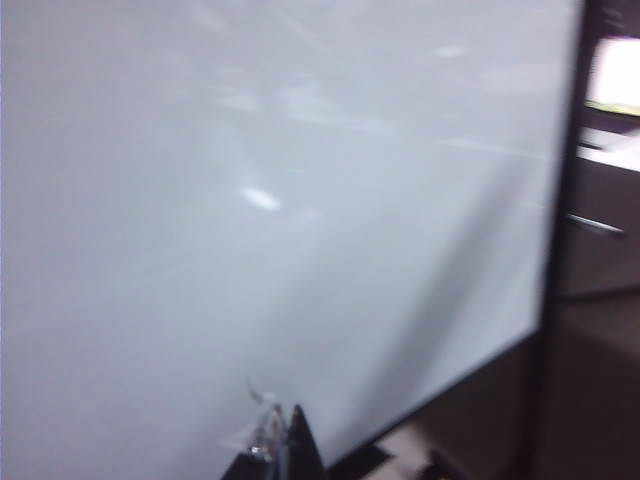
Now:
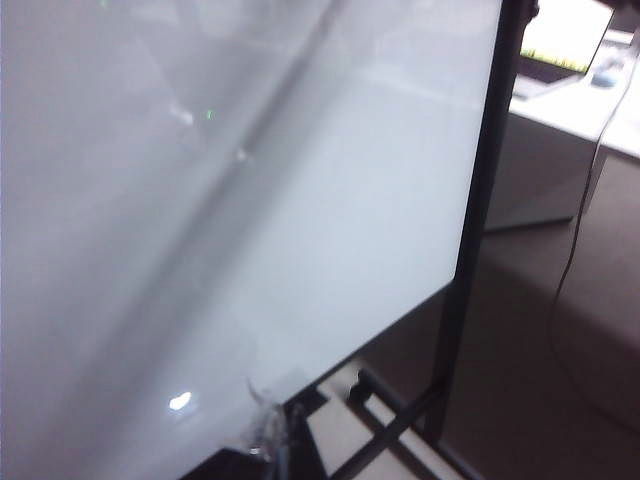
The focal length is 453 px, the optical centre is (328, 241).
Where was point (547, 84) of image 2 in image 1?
[621, 133]
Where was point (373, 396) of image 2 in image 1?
[443, 478]
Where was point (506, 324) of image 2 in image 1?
[599, 401]
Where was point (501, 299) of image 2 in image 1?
[591, 373]
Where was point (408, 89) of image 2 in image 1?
[465, 108]
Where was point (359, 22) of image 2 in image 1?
[411, 37]
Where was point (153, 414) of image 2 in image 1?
[198, 446]
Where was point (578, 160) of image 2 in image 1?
out of view
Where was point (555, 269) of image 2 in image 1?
out of view
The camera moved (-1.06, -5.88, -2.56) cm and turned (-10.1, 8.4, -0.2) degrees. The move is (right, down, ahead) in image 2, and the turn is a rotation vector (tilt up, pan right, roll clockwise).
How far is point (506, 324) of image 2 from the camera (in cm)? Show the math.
Same point in image 1: (599, 401)
Lens distortion: small
With the camera's turn undone = (599, 401) rotated by (10.1, -8.4, 0.2) degrees = (506, 308)
Shift in y = 308 - 324 = -16 px
Pixels from centre = 308 - 241 = 67 px
Depth = (focal length × move down - pixels from centre × move ahead) / shift = (453 × (-5.88) - 67 × (-2.56)) / (-16) = (-2663.64 - (-171.52)) / (-16) = -2492.12 / (-16) = 155.8 cm
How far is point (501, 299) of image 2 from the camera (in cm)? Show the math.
Same point in image 1: (591, 373)
Lens distortion: small
With the camera's turn undone = (591, 373) rotated by (10.1, -8.4, 0.2) degrees = (501, 284)
Shift in y = 284 - 299 = -15 px
Pixels from centre = 284 - 241 = 43 px
Depth = (focal length × move down - pixels from centre × move ahead) / shift = (453 × (-5.88) - 43 × (-2.56)) / (-15) = (-2663.64 - (-110.08)) / (-15) = -2553.56 / (-15) = 170.2 cm
